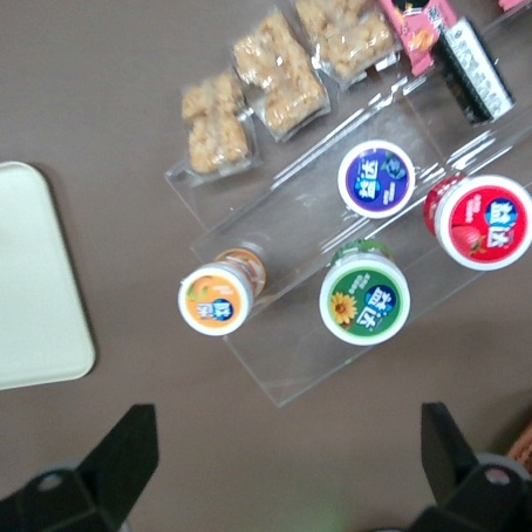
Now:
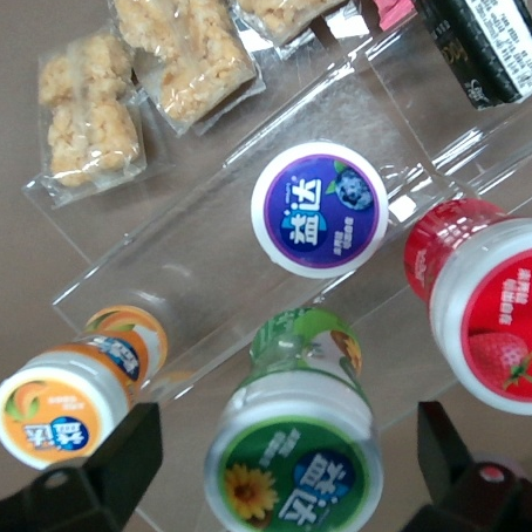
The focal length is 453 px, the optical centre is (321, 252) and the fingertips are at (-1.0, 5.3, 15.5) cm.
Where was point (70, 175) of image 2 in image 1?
[204, 165]
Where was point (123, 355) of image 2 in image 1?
[247, 272]
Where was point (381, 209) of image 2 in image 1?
[410, 178]
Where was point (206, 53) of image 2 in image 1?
[298, 87]
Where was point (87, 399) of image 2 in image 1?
[235, 287]
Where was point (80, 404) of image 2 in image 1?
[230, 291]
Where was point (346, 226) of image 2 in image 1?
[391, 188]
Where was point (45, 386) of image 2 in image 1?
[211, 279]
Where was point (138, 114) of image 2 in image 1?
[246, 126]
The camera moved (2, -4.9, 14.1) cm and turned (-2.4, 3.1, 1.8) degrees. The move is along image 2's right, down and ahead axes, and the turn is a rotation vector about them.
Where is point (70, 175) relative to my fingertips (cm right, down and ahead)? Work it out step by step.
Match in image 1: (204, 165)
Lens distortion: small
Corrected for the turn = (204, 165) rotated by (2.4, -3.1, -1.8) degrees = (173, 148)
Disparity in x = 173 - 70 = 103 px
Pixels from centre = 173 - 321 = -148 px
Depth = (focal length * move right - pixels from centre * move ahead) / disparity = (453 * 2 - (-148) * 14.1) / 103 = (906 - (-2086.8)) / 103 = 2992.8 / 103 = 29.1 cm
Right of the camera ≈ -16.3 cm
Down from the camera ≈ -5.0 cm
From the fingertips = (right, down, depth) - fingertips = (-16.3, -5.0, 29.1) - (-1.0, 5.3, 15.5) = (-15.3, -10.3, 13.6) cm
If I closed now, would that point be between the fingertips? no
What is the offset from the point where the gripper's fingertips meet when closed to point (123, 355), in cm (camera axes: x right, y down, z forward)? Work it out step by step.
Match in image 1: (247, 272)
Lens distortion: small
Corrected for the turn = (247, 272) rotated by (2.4, -3.1, -1.8) degrees = (222, 256)
Disparity in x = 222 - 123 = 99 px
Pixels from centre = 222 - 321 = -99 px
Depth = (focal length * move right - pixels from centre * move ahead) / disparity = (453 * 2 - (-99) * 14.1) / 99 = (906 - (-1395.9)) / 99 = 2301.9 / 99 = 23.3 cm
Right of the camera = (x - centre x) * depth / focal length = (123 - 321) * 23.3 / 453 = -10.2 cm
Down from the camera = (y - centre y) * depth / focal length = (355 - 252) * 23.3 / 453 = 5.3 cm
From the fingertips = (right, down, depth) - fingertips = (-10.2, 5.3, 23.3) - (-1.0, 5.3, 15.5) = (-9.2, 0.0, 7.8) cm
If I closed now, would that point be between the fingertips? no
